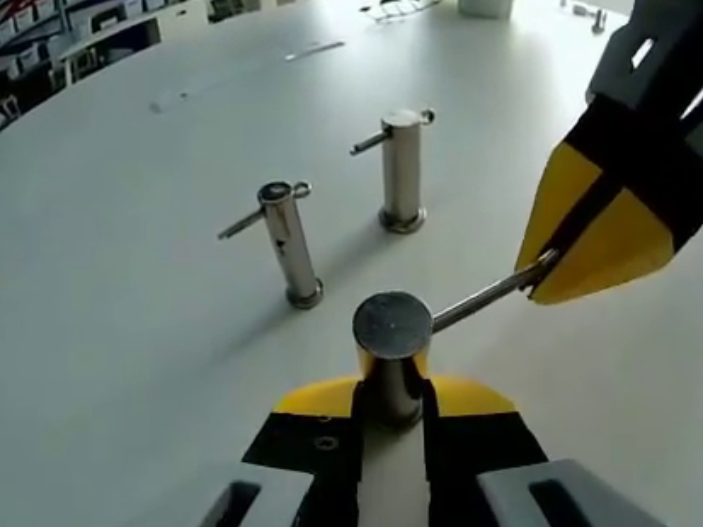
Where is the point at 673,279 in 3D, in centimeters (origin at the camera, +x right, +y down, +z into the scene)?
(18.9, 1.6, 15.2)

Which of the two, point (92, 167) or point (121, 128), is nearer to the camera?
point (92, 167)

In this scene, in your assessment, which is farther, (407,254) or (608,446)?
(407,254)

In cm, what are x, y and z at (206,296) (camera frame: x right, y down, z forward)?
(-7.7, 1.9, 18.0)

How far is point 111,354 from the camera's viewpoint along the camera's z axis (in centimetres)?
15.8

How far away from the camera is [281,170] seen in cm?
25.1

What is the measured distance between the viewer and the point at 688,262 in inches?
6.18

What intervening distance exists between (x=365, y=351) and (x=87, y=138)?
47.3cm

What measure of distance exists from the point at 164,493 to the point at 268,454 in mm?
86

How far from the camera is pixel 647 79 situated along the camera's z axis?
0.072 m

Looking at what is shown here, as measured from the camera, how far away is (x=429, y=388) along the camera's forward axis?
0.104 meters

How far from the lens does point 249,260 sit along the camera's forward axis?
195 mm

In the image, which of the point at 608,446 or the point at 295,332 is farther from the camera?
the point at 295,332

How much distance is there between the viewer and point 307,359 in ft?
0.503

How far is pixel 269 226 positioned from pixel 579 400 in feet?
0.480

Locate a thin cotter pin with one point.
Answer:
(485, 301)

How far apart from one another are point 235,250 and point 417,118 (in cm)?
12.3

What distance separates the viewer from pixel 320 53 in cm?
45.0
